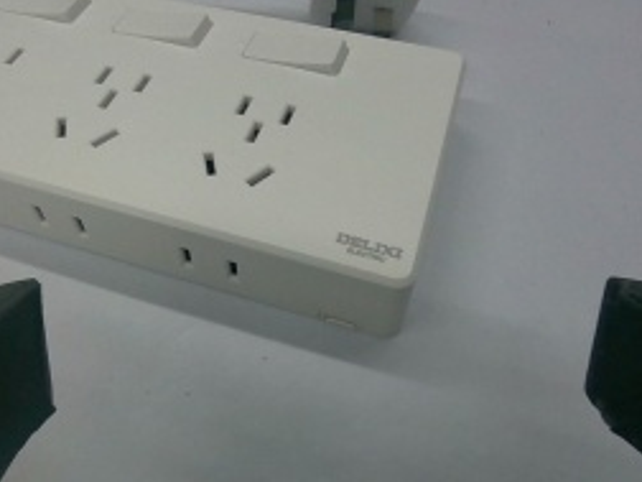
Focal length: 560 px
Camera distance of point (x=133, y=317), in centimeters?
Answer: That's 14 centimeters.
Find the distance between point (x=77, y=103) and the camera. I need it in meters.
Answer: 0.15 meters.
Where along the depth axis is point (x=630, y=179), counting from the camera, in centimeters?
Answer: It's 18 centimeters away.
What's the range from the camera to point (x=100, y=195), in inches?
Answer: Looks like 5 inches.
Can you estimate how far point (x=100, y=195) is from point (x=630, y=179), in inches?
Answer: Around 6 inches.
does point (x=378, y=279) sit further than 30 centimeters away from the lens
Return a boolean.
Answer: False
